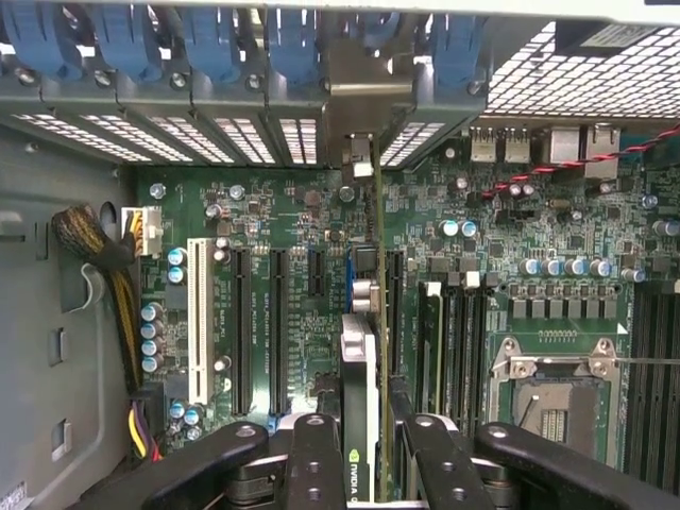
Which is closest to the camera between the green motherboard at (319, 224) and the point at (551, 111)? The point at (551, 111) is nearer the lens.
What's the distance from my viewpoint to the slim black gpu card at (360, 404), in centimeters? The slim black gpu card at (360, 404) sits about 14 centimeters away.
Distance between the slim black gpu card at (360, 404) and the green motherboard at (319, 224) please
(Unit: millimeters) The distance is about 111 millimeters.
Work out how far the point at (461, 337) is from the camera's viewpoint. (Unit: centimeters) Close to 23 centimeters.
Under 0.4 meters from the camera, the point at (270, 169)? yes
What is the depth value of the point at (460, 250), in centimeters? Maybe 23 centimeters.
